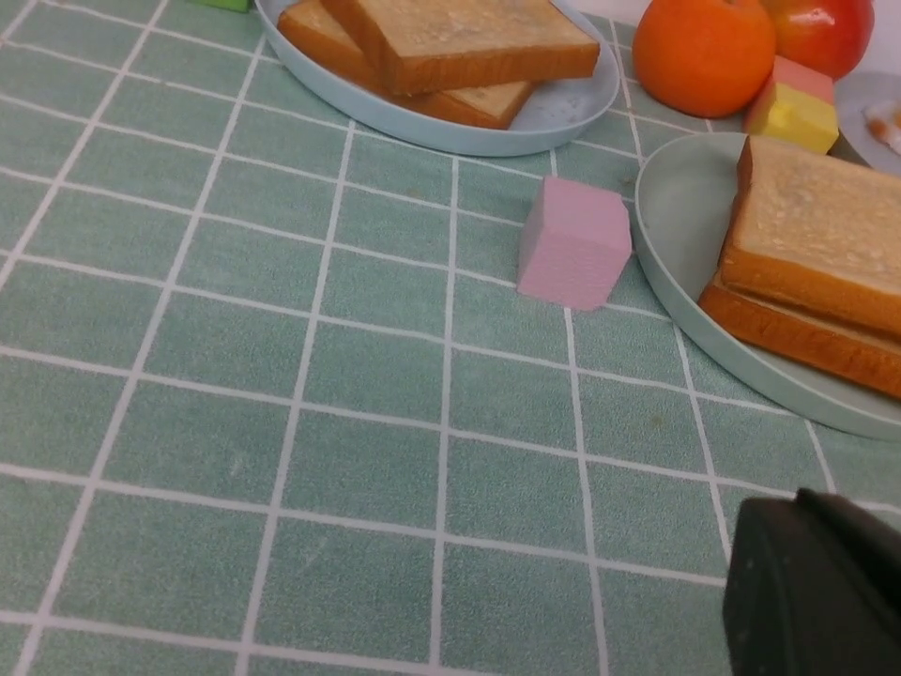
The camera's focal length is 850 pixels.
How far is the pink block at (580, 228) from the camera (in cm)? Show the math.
Real span ≈ 4.6 cm
Endpoints: (559, 303), (592, 187)
Span in the image = √((592 - 559)² + (303 - 187)²) = 121 px
Distance = focal length · real span / span in the image = 850 · 4.6 / 121 = 32.3 cm
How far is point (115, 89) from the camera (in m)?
0.354
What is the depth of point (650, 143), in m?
0.446
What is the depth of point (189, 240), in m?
0.303
